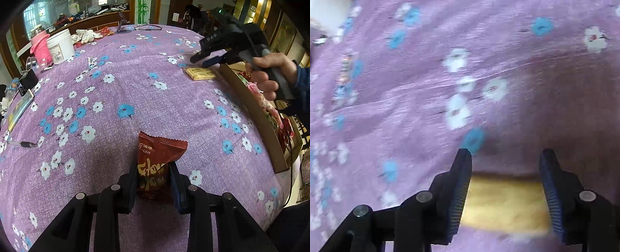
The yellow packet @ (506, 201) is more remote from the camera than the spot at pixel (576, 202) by 2.3 inches.
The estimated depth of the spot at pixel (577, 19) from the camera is 5.4 inches.
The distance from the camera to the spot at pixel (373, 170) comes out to 8.2 inches.
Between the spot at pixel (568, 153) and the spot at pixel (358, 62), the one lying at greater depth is the spot at pixel (358, 62).
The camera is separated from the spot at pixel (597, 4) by 5.1 inches.
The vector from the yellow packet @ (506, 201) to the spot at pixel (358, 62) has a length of 9.6 inches.
